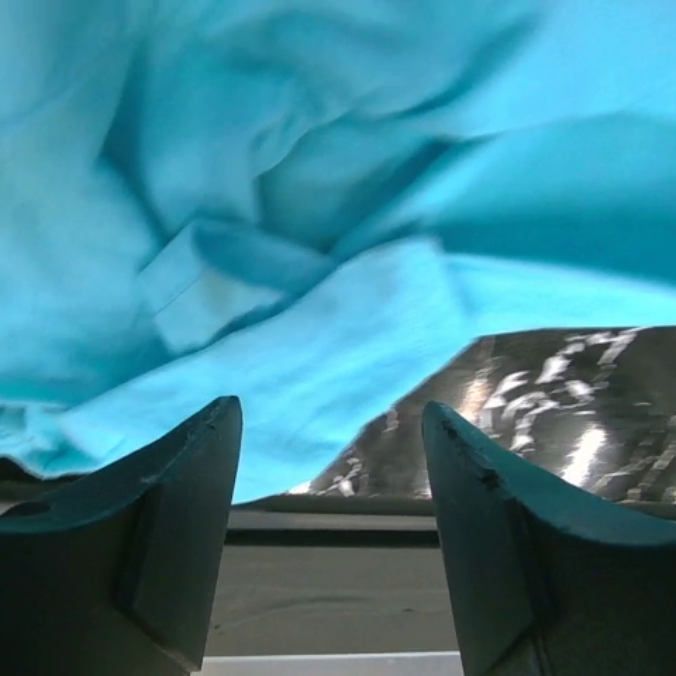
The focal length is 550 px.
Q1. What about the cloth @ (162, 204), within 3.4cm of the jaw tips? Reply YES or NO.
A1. NO.

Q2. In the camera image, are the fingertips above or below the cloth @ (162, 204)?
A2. Below.

